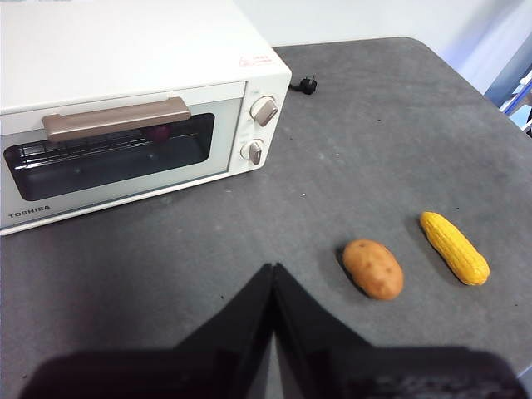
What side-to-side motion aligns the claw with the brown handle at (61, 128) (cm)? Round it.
19 cm to the left
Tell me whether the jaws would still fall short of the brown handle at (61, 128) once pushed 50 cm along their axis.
No
